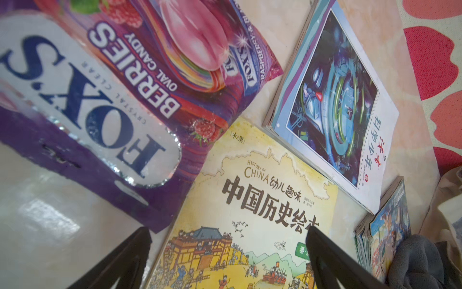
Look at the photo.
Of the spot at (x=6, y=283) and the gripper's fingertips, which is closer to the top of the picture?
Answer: the gripper's fingertips
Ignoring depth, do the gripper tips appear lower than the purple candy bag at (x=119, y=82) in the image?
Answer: yes
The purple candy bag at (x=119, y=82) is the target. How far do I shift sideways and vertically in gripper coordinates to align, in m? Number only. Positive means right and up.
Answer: (-0.057, 0.076)
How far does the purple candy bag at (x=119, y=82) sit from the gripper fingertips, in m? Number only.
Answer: 0.098
